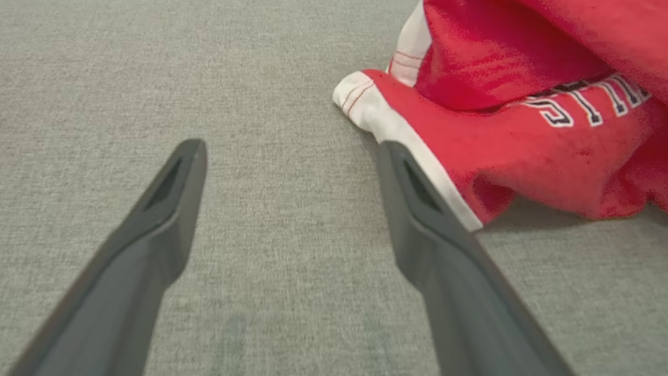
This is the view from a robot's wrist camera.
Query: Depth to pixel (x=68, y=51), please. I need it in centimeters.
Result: 23cm.
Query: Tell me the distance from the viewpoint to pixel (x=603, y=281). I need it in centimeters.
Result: 18cm.
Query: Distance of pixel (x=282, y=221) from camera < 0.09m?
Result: Nope.
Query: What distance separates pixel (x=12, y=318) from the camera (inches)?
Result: 5in.
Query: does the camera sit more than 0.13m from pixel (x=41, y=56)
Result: Yep.
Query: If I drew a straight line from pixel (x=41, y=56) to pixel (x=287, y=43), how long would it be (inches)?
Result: 6in.
